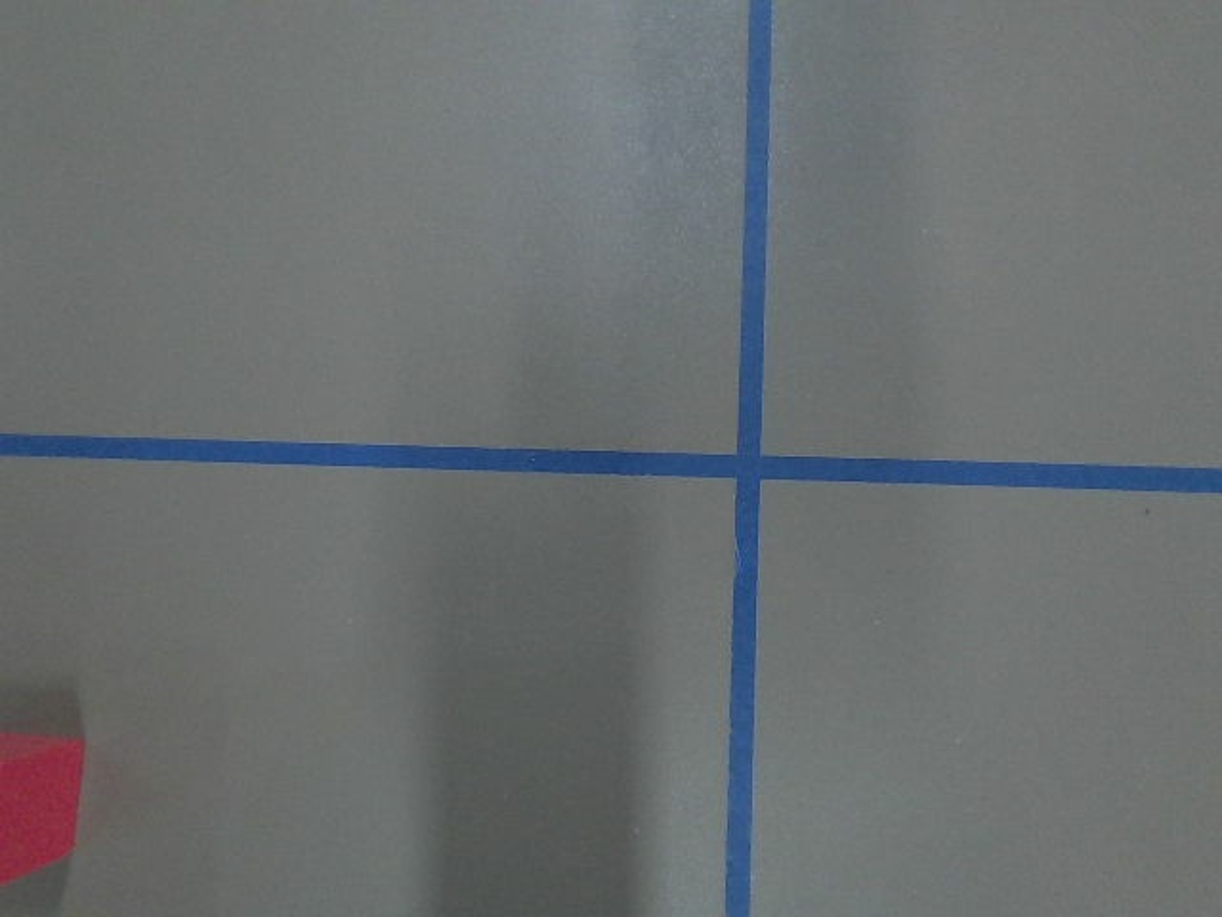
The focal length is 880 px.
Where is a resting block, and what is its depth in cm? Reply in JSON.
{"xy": [41, 765], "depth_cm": 36.5}
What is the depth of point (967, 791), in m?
0.357
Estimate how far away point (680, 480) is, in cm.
37.9
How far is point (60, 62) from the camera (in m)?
0.424
